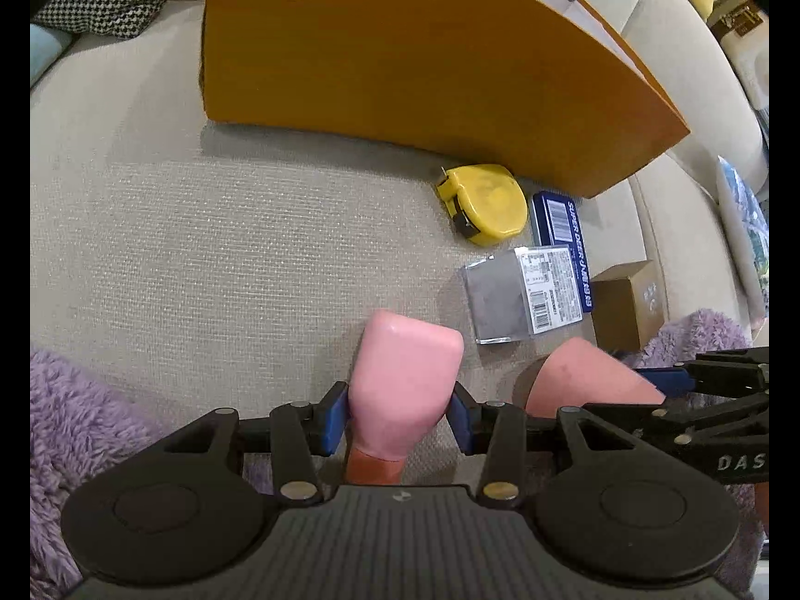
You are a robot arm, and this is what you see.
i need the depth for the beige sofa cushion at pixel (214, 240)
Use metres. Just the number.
0.143
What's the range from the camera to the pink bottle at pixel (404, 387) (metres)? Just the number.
0.122
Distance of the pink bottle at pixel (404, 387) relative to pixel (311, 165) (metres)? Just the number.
0.123
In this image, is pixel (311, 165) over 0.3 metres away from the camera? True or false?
False.
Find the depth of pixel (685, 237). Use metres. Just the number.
0.363
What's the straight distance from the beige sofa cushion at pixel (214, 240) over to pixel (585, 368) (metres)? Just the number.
0.198
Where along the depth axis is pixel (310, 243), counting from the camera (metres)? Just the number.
0.161
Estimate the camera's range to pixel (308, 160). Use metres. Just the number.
0.169
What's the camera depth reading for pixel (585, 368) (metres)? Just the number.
0.166
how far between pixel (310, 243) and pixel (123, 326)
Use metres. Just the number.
0.099
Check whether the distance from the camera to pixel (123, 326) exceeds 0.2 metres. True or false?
False.
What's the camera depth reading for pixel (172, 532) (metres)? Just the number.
0.040
